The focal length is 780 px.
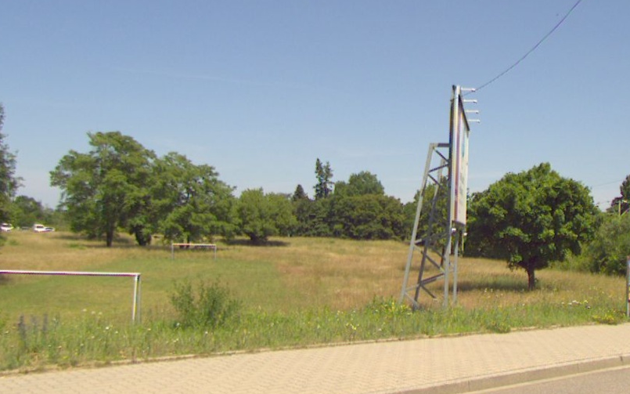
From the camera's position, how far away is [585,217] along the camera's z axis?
135 feet

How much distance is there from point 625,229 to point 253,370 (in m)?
65.5

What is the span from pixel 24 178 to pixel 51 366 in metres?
45.1

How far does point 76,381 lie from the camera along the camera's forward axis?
742cm

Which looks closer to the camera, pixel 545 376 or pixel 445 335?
pixel 545 376

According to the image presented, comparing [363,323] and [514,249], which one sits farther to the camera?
[514,249]

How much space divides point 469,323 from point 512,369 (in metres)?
3.50

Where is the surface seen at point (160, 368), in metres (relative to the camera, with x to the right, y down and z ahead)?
(-1.61, 1.74, 8.17)

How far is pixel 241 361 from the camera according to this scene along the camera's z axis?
28.4 feet

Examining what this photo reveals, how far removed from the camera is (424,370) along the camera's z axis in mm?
8372

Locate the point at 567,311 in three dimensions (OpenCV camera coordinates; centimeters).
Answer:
(492, 213, 1468)

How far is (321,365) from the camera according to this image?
8580 mm

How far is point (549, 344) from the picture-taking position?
10507mm

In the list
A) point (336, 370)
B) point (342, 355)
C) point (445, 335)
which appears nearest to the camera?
point (336, 370)

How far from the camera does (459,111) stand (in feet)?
81.3

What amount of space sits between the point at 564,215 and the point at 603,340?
31343mm

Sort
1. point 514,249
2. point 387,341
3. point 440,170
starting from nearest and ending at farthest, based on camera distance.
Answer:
point 387,341 < point 440,170 < point 514,249

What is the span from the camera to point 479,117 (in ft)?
99.7

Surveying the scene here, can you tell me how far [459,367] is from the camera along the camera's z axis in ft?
28.1

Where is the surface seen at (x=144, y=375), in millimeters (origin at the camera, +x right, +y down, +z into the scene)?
(-1697, 1723, 7810)

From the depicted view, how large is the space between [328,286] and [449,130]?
24.4m

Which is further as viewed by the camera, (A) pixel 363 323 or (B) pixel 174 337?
(A) pixel 363 323

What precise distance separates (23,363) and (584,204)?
1514 inches
